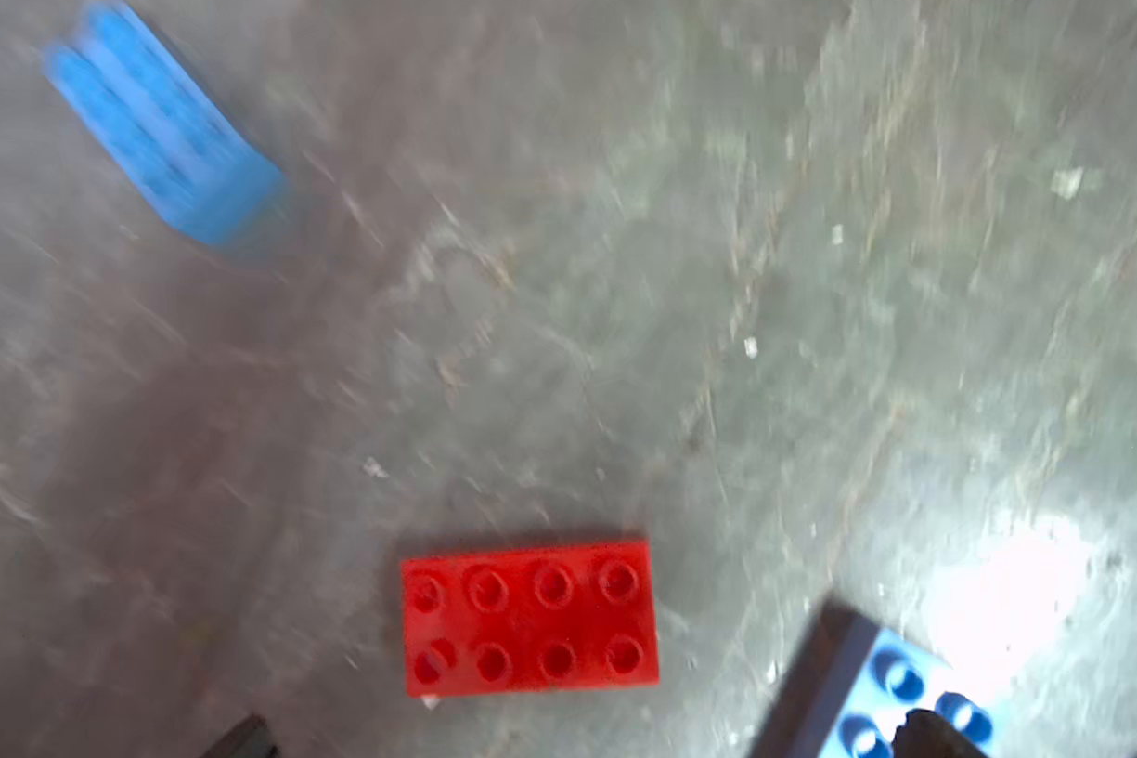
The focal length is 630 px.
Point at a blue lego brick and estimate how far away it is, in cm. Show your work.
Pixel: (195, 168)
Edges: (116, 161), (198, 86)
Size in pixels = √((198 - 116)² + (161 - 86)²) = 111 px
Physical size ≈ 3.1 cm
Depth = focal length × physical size / size in pixels = 630 × 3.1 / 111 = 17.6 cm
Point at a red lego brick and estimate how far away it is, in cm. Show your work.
Pixel: (523, 620)
Edges: (404, 628), (653, 613)
Size in pixels = √((653 - 404)² + (628 - 613)²) = 249 px
Physical size ≈ 6.3 cm
Depth = focal length × physical size / size in pixels = 630 × 6.3 / 249 = 15.9 cm
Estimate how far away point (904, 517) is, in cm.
16.6
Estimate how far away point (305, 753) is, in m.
0.18
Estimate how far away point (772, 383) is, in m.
0.17
